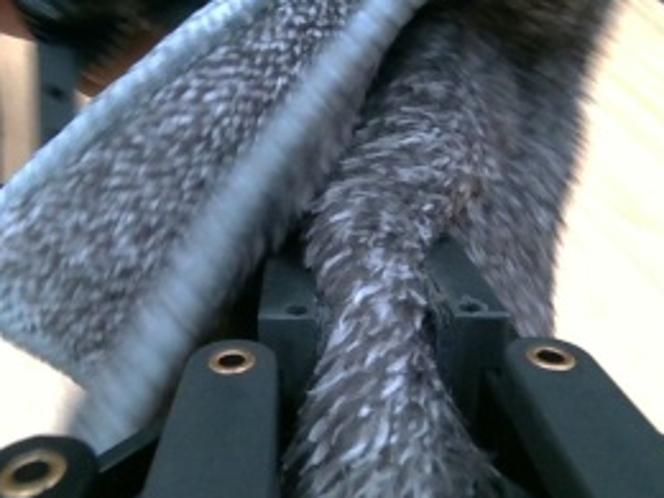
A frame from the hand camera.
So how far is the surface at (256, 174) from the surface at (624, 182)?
I'd say 298 millimetres.
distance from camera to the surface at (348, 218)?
It's roughly 88 millimetres from the lens.
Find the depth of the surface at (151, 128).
Looks like 85 millimetres.
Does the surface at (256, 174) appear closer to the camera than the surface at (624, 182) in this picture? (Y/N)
Y.
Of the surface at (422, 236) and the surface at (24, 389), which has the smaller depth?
The surface at (422, 236) is the nearer one.
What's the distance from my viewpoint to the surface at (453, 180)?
Roughly 93 millimetres.
